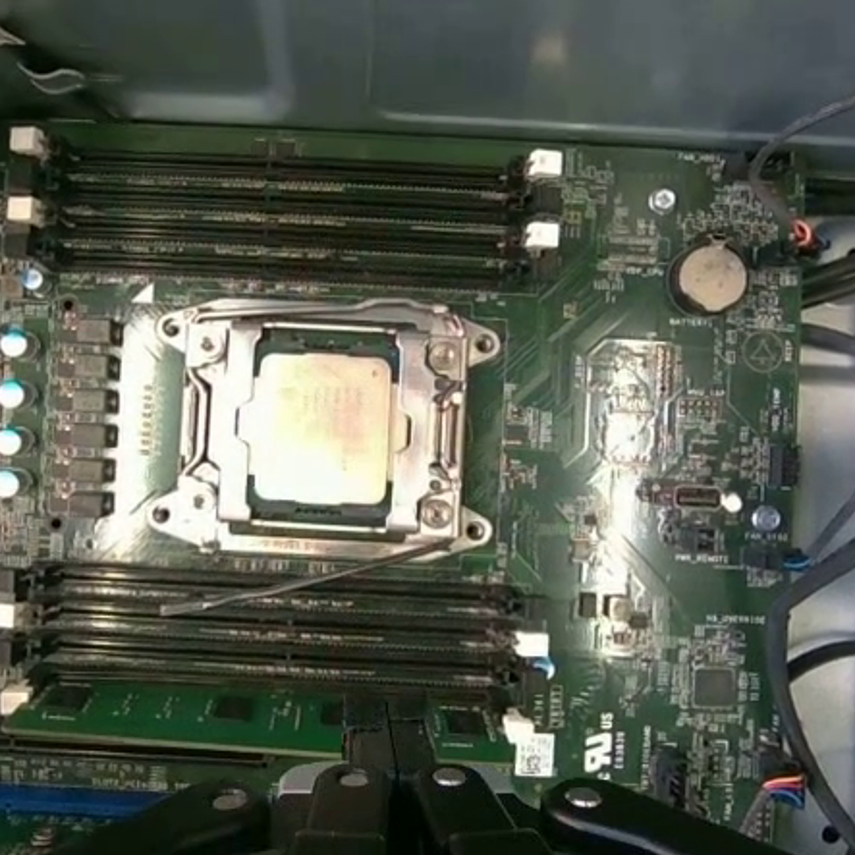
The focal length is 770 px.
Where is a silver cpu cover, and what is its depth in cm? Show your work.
Pixel: (323, 442)
Edge pixels: (184, 421), (461, 432)
Size in pixels = sqrt((461 - 184)^2 + (432 - 421)^2) = 277 px
Physical size: about 8.2 cm
Depth = focal length * physical size / size in pixels = 770 * 8.2 / 277 = 22.8 cm
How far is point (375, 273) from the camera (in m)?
0.228
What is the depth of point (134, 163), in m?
0.229
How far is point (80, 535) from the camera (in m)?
0.230
